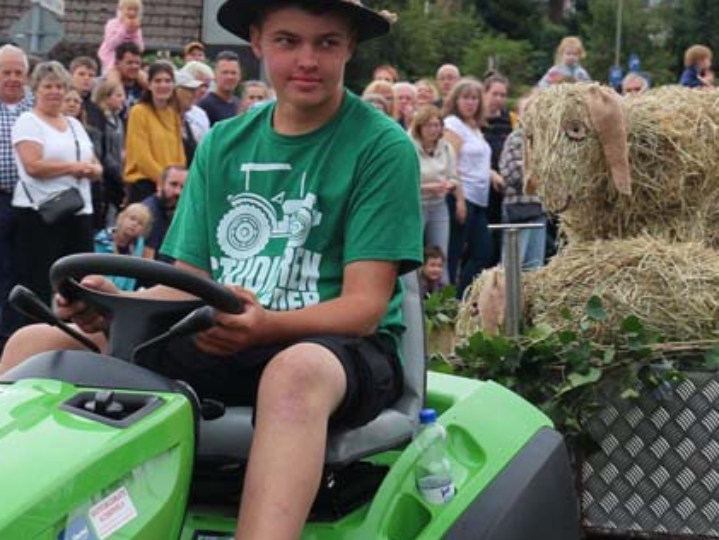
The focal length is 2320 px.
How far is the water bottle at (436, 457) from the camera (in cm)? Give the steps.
Endpoints: (425, 409), (440, 505)
Actual size ≈ 21.7 cm
Size in pixels = √((440 - 425)² + (505 - 409)²) = 97 px
Distance = focal length · actual size / size in pixels = 2320 · 21.7 / 97 = 519.0 cm
